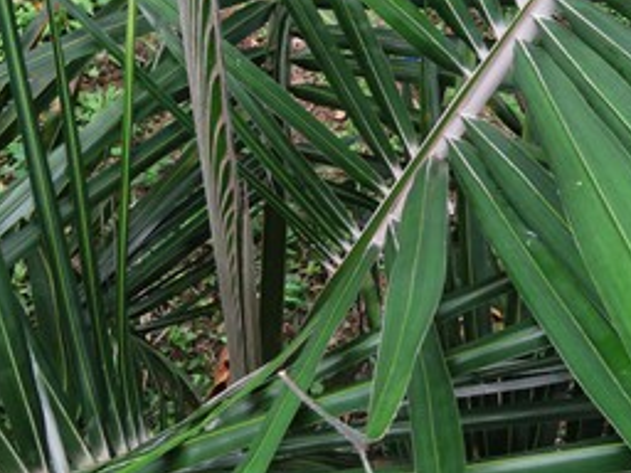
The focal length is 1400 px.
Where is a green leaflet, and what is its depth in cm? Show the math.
Location: (410, 291)
Endpoints: (378, 437), (439, 161)
Size in the image = √((439 - 378)² + (437 - 161)²) = 283 px
Real size ≈ 19.0 cm
Depth = focal length · real size / size in the image = 1400 · 19.0 / 283 = 94.0 cm
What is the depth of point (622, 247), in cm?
77.6
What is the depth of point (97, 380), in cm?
120.7
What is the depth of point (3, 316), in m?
1.117
